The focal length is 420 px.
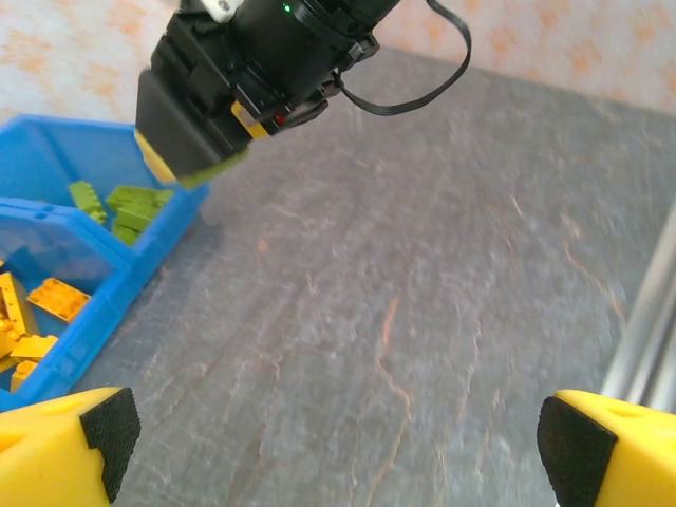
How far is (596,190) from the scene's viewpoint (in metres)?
0.515

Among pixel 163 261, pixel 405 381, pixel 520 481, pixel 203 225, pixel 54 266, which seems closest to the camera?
pixel 520 481

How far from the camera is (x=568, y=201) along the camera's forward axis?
0.504 metres

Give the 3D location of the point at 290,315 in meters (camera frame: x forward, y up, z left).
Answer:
(0.418, -0.061, 0.042)

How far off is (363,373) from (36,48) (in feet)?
1.873

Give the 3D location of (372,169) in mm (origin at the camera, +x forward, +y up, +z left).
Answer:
(571, 117, -54)

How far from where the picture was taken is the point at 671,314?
39.5 cm

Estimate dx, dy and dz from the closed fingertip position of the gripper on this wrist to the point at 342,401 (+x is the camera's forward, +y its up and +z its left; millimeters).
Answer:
(262, -92, -7)

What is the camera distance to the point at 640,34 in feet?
2.043

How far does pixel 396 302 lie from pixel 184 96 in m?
0.282

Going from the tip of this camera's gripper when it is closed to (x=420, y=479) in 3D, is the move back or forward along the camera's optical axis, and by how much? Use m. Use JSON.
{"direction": "forward", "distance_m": 0.218}

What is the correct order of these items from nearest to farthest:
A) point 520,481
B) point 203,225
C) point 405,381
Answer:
point 520,481, point 405,381, point 203,225

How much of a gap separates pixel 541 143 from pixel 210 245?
47.6cm

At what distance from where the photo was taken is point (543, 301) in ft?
1.345

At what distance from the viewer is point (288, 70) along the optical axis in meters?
0.206

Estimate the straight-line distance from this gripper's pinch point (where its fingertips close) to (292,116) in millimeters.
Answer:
177

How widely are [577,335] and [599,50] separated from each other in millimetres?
538

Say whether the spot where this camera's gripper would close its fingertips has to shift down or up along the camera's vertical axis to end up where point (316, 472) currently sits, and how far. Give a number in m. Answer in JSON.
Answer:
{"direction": "down", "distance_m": 0.134}

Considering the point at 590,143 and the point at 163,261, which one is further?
the point at 590,143

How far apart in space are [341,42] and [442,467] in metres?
0.300

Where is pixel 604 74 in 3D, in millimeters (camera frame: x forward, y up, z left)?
(682, 299, -451)

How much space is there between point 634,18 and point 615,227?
0.376 m

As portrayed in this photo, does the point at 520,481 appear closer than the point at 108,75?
Yes

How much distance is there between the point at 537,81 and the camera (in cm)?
71.0

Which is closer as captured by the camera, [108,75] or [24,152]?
[24,152]

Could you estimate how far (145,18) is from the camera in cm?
60.8

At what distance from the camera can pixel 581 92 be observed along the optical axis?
721 mm
